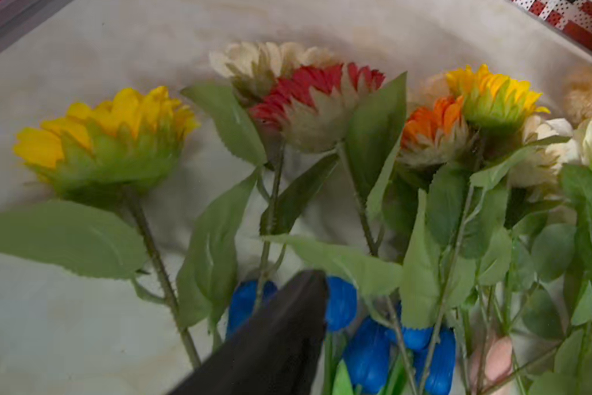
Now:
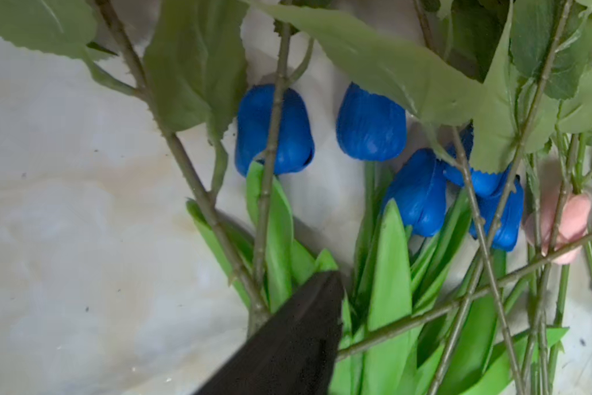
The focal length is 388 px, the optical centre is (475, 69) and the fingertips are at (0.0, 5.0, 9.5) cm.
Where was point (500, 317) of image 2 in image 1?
out of view
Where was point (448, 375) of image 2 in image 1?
out of view
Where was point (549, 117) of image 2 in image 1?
[468, 275]
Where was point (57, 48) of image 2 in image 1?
[112, 275]
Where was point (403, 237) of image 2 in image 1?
[351, 394]
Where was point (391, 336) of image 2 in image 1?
out of view
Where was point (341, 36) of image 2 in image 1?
[301, 246]
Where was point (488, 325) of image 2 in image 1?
out of view
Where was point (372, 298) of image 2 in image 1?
out of view
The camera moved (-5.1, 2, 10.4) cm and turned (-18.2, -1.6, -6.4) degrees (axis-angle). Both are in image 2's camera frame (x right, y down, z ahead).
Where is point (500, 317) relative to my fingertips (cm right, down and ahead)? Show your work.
Match in image 1: out of view, so can't triangulate
Depth ≈ 19.7 cm
Right of the camera ≈ 1.3 cm
Down from the camera ≈ 11.8 cm
Offset = (right, down, depth) − fingertips = (1.3, 11.8, 19.7) − (0.0, 5.0, 9.5) = (1.3, 6.8, 10.2) cm
Would the fingertips close on that exact spot? no
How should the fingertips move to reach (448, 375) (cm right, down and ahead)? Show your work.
Match in image 1: out of view, so can't triangulate
Depth ≈ 20.0 cm
Right of the camera ≈ -1.4 cm
Down from the camera ≈ 14.8 cm
Offset = (right, down, depth) − fingertips = (-1.4, 14.8, 20.0) − (0.0, 5.0, 9.5) = (-1.4, 9.8, 10.5) cm
Would the fingertips close on that exact spot? no
